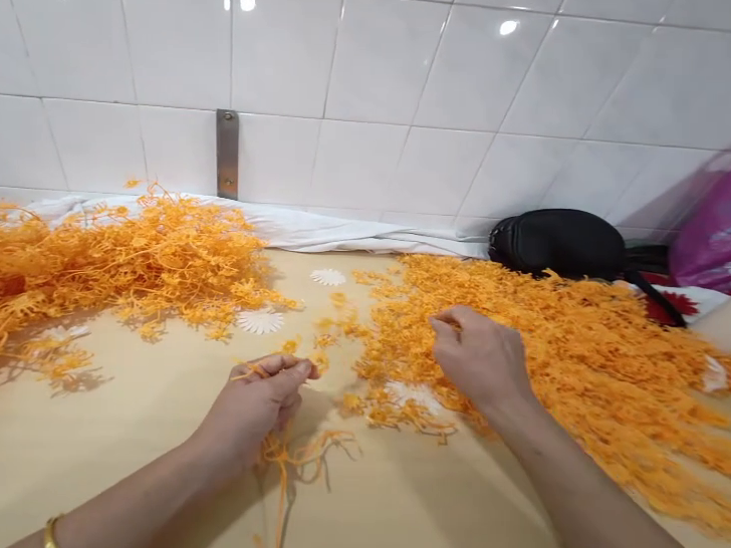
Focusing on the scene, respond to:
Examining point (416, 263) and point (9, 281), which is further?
point (416, 263)

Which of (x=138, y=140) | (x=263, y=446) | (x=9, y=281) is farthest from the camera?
(x=138, y=140)

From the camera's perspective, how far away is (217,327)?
35.9cm

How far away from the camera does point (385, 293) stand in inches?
20.18

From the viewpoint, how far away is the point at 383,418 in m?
0.32

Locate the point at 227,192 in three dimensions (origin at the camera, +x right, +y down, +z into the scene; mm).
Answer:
(-255, -201, 534)

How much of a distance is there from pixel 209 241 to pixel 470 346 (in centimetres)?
32.6

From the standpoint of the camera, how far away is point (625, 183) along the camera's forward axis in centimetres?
71.4

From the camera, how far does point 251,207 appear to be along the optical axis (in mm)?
530

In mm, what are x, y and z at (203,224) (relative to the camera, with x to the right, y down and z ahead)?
(-244, -98, 431)

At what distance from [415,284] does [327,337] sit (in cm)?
21.4

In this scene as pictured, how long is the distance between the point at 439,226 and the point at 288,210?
306 mm

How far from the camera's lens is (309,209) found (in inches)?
22.80

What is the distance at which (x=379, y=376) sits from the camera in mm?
363

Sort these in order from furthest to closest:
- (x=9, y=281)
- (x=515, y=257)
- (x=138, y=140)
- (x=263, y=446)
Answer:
1. (x=515, y=257)
2. (x=138, y=140)
3. (x=9, y=281)
4. (x=263, y=446)

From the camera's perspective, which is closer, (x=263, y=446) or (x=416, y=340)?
(x=263, y=446)

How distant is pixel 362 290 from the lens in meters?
0.51

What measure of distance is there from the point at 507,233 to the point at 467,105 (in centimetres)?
30.2

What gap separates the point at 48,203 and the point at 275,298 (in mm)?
449

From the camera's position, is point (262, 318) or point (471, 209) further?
point (471, 209)

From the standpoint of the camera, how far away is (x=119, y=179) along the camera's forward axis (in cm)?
46.6

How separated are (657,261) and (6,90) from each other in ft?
4.13

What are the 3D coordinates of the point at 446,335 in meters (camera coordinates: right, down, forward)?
(0.068, 0.070, 0.315)
